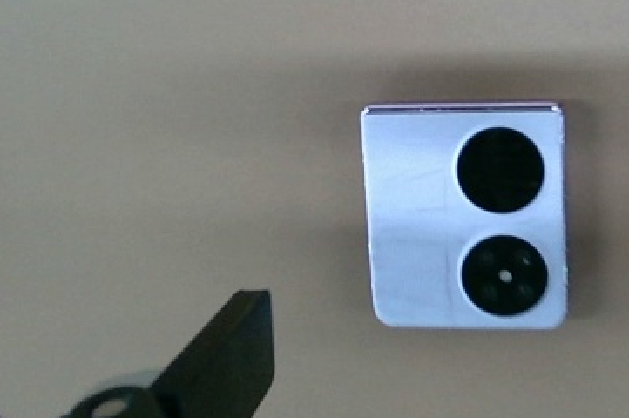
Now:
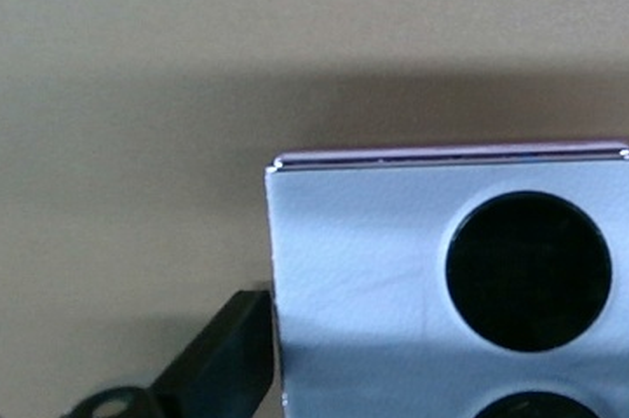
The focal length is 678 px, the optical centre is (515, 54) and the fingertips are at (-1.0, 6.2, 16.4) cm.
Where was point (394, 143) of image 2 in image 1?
[429, 100]
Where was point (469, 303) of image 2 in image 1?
[469, 186]
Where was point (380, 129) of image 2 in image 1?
[422, 95]
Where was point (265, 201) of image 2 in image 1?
[356, 133]
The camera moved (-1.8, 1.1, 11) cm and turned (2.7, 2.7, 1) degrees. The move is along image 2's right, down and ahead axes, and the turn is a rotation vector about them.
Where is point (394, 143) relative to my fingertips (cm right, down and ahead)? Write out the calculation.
In image 1: (429, 100)
Lens distortion: small
Without the rotation = (429, 100) rotated by (-2.7, -2.7, -1) degrees = (397, 134)
Parallax in y = 134 - 143 = -9 px, too small to triangulate
Depth by eye ≈ 14.5 cm
Right of the camera = (x - centre x) * depth / focal length = (394 - 515) * 14.5 / 678 = -2.6 cm
Down from the camera = (y - centre y) * depth / focal length = (143 - 54) * 14.5 / 678 = 1.9 cm
From the fingertips = (right, down, depth) - fingertips = (-2.6, 1.9, 14.5) - (-1.0, 6.2, 16.4) = (-1.6, -4.3, -1.9) cm
Would closing now pinch that exact spot? no
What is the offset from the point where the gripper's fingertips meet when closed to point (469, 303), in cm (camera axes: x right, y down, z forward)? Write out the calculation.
In image 1: (469, 186)
Lens distortion: small
Without the rotation = (469, 186) rotated by (-2.7, -2.7, -1) degrees = (439, 221)
Parallax in y = 221 - 303 = -82 px
Pixels from centre = 221 - 54 = 167 px
Depth = (focal length * move down - pixels from centre * move ahead) / parallax = (678 * 1.1 - 167 * 11) / (-82) = (745.8 - 1837) / (-82) = -1091.2 / (-82) = 13.3 cm
Right of the camera = (x - centre x) * depth / focal length = (469 - 515) * 13.3 / 678 = -0.9 cm
Down from the camera = (y - centre y) * depth / focal length = (303 - 54) * 13.3 / 678 = 4.9 cm
From the fingertips = (right, down, depth) - fingertips = (-0.9, 4.9, 13.3) - (-1.0, 6.2, 16.4) = (0.1, -1.3, -3.1) cm
Would closing now pinch that exact spot? maybe
